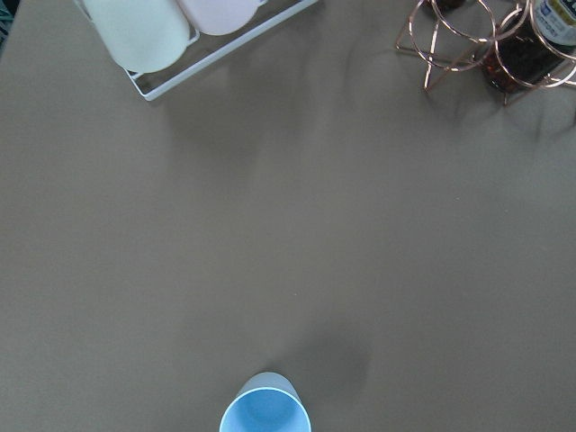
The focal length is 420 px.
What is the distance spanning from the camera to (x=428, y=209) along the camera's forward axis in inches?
17.63

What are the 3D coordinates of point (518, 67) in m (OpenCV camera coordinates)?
(0.227, -0.149, 0.411)

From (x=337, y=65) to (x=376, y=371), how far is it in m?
0.329

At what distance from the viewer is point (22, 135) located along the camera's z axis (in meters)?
0.442

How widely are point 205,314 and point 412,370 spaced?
0.222 meters

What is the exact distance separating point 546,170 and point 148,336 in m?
0.459

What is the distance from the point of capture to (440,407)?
431 mm

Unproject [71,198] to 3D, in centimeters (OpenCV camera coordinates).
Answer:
(-22.7, -2.1, 43.9)

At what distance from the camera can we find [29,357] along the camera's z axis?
424mm

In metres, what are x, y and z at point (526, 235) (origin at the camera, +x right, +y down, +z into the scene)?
(0.256, 0.018, 0.448)

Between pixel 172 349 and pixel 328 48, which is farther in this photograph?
pixel 328 48

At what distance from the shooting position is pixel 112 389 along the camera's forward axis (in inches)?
16.70

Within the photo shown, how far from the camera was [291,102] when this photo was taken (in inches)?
17.86

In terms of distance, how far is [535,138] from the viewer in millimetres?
458

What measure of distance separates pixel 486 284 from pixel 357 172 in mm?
181

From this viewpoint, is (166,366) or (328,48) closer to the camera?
(166,366)

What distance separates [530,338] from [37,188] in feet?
1.778

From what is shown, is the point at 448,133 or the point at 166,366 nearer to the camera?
the point at 166,366

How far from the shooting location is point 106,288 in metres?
0.432

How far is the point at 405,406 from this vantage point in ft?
1.411

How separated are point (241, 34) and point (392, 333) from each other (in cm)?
35.8
